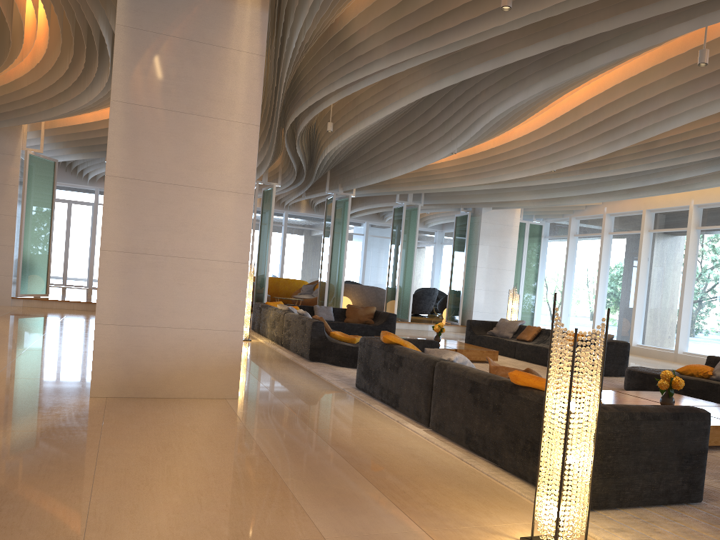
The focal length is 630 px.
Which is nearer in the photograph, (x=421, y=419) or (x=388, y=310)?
(x=421, y=419)

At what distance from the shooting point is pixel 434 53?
6.57 meters

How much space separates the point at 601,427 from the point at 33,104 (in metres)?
11.2

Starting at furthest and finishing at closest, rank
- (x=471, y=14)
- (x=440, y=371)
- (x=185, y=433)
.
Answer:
(x=471, y=14), (x=440, y=371), (x=185, y=433)

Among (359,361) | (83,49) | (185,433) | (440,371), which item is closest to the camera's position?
(185,433)

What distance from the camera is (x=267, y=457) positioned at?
4010 millimetres

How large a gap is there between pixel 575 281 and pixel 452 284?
136 inches

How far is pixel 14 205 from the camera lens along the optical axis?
551 inches

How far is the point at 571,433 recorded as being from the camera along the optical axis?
9.07 feet

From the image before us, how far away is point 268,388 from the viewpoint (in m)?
6.46

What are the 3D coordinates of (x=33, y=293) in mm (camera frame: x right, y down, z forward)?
(-7379, 535, 14556)

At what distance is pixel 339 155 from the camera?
13477 mm

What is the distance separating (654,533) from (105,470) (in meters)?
2.96

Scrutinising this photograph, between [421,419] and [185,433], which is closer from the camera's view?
[185,433]

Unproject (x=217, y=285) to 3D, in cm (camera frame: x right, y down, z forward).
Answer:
(-128, 14, 574)

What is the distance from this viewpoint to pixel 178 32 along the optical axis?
562 centimetres

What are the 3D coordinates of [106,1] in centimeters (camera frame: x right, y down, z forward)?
(-248, -263, 647)

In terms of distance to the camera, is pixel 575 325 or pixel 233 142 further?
pixel 575 325

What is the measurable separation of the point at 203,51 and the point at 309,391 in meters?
3.37

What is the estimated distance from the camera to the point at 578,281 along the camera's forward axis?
17464 mm

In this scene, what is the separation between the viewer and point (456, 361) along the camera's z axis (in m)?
5.35

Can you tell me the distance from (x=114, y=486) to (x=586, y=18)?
5.24 m

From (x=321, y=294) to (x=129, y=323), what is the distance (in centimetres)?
1158
